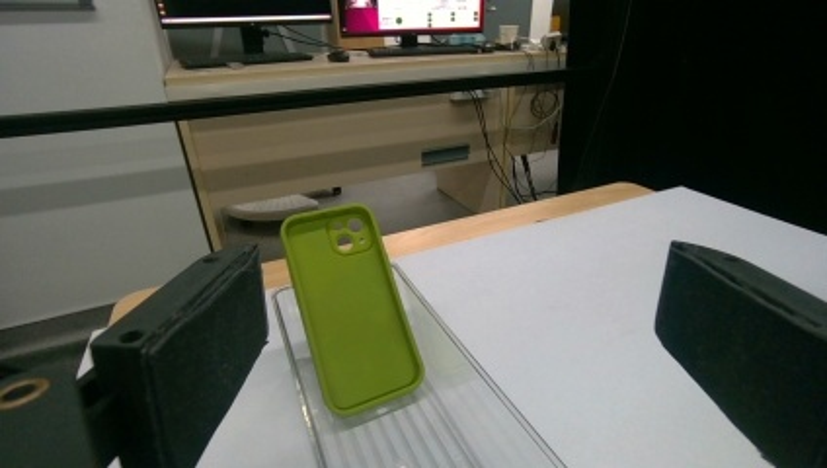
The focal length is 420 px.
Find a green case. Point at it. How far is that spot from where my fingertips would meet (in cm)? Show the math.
Where the fingertips would meet: at (453, 258), depth ≈ 11.2 cm
Green case: at (357, 328), depth ≈ 31.9 cm
Forward = object depth - fingertip depth = 31.9 - 11.2 = 20.7 cm
Right of the fingertips ≈ -5.3 cm
Down from the fingertips ≈ 6.6 cm
Total distance = √(forward² + right² + down²) = √(20.7² + (-5.3)² + 6.6²) = 22.4 cm
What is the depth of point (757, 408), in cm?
6.9
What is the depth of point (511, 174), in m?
1.84
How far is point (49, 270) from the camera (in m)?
1.24
